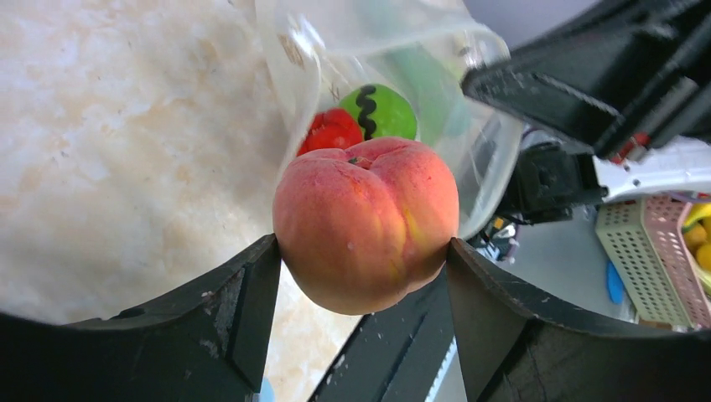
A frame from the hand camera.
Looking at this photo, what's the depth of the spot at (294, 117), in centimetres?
About 33.5 cm from the camera.
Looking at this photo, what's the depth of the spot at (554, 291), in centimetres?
About 59.6 cm from the camera.
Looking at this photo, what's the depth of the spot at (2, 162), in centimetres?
About 21.9 cm from the camera.
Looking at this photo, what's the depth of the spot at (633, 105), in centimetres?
About 18.1 cm from the camera.
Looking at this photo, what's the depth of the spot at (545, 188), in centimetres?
About 38.1 cm from the camera.
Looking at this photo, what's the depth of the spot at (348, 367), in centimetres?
About 33.8 cm from the camera.
